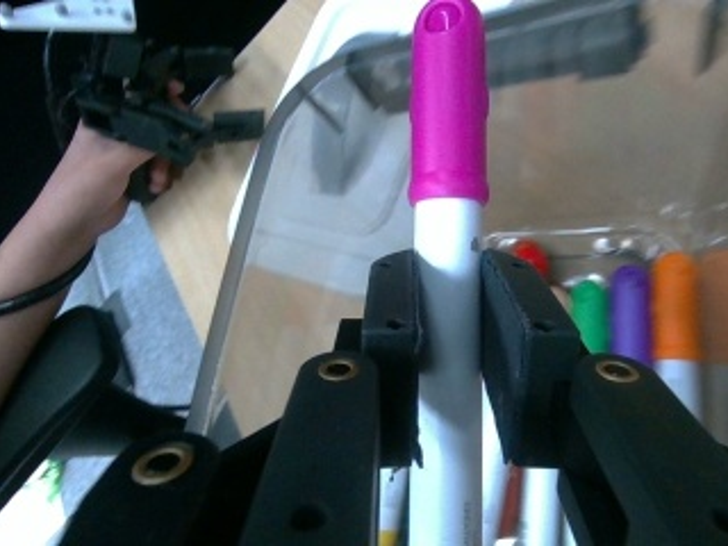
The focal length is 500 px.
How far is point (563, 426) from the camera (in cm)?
7.6
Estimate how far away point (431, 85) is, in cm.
10.4
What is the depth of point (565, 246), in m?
0.25
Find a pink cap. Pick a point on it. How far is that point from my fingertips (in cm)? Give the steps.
Where the fingertips would meet: pixel (438, 301), depth ≈ 11.2 cm
Pink cap: pixel (447, 103), depth ≈ 10.2 cm
Ahead = object depth − fingertip depth = 10.2 − 11.2 = -1.0 cm
Right of the fingertips ≈ 0.1 cm
Down from the fingertips ≈ -4.1 cm
Total distance = √(ahead² + right² + down²) = √((-1.0)² + 0.1² + (-4.1)²) = 4.2 cm
